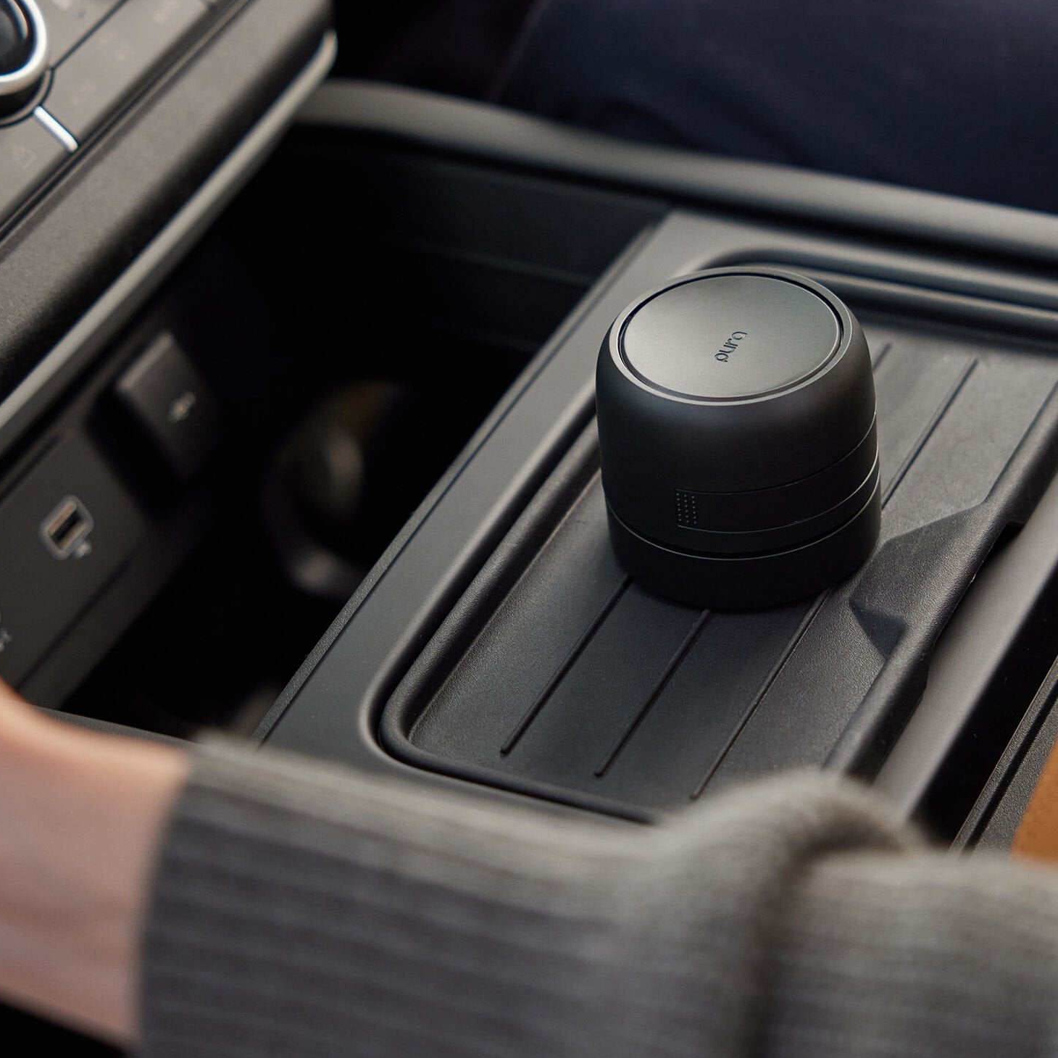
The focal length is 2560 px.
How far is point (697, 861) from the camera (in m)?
0.463
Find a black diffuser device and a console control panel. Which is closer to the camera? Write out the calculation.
Black diffuser device: pixel (738, 440), depth ~ 57.6 cm
Console control panel: pixel (46, 2), depth ~ 69.5 cm
Comparison: 57.6 < 69.5
Closer to the camera: black diffuser device
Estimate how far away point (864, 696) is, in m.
0.583
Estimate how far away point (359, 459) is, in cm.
91.4
